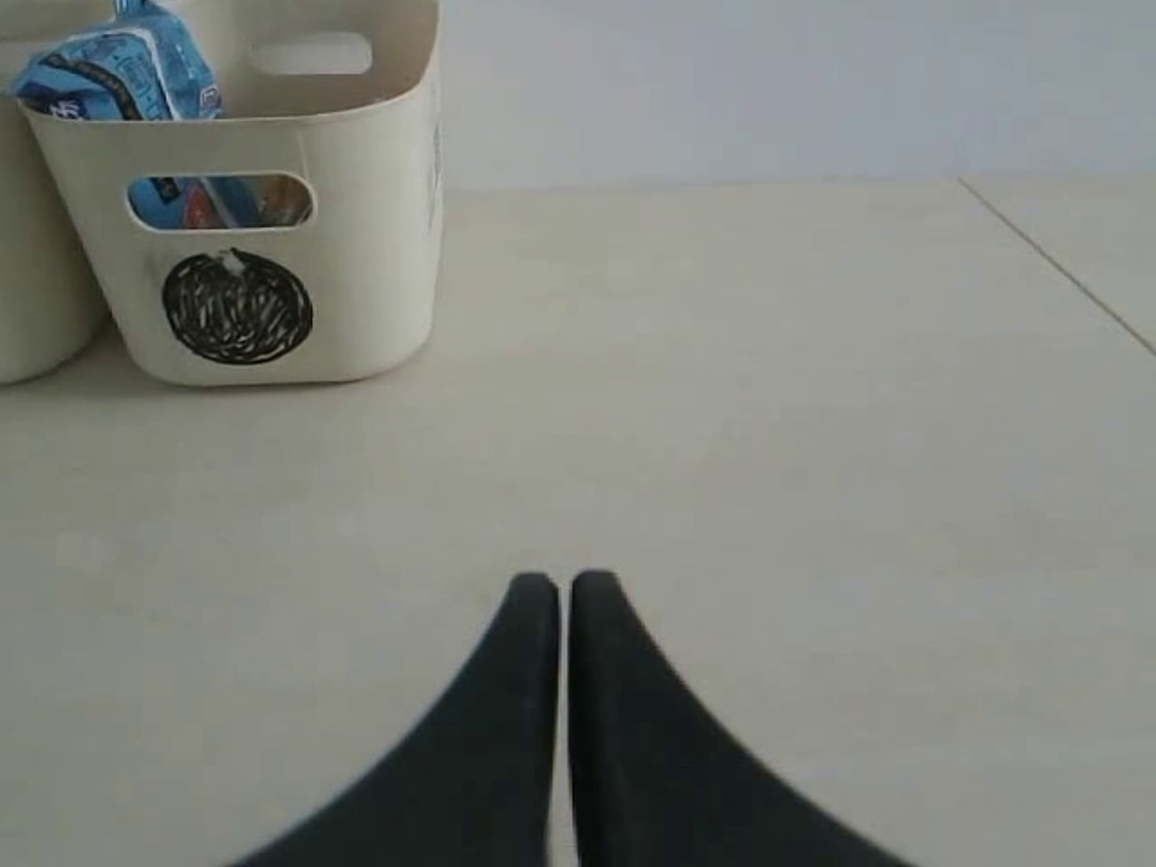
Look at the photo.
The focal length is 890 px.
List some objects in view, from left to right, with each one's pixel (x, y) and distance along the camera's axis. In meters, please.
1. blue snack bag: [143, 64], 0.414 m
2. white plastic basket: [345, 293], 0.432 m

